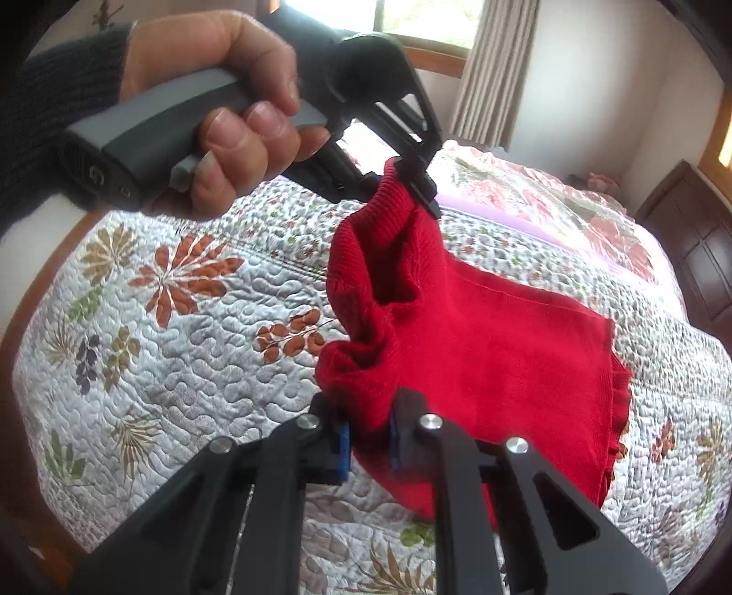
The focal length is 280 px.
Tell me how far into the scene the point at (522, 234) sits, measured from the camera.
Answer: The depth is 14.0 inches.
Estimate the distance from the camera to the point at (573, 114).
Answer: About 41.4 inches.
Estimate the camera's range to the point at (583, 337).
Answer: The camera is 11.1 inches from the point at (583, 337).
please estimate depth for the point at (462, 362)
Answer: Estimated at 10.6 inches.
Going by depth from the camera, is the point at (505, 371) the nearer one relative to the point at (298, 259)?
Answer: Yep
